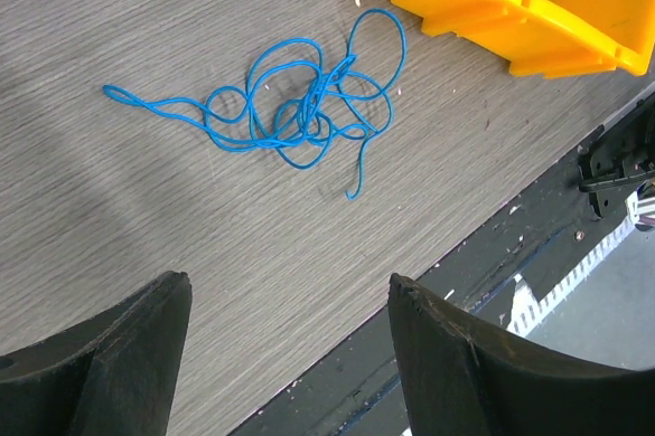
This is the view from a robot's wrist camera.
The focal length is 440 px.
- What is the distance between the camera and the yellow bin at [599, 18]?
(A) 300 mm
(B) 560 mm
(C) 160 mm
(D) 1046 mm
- (A) 300 mm
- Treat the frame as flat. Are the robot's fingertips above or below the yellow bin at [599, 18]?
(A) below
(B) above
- (A) below
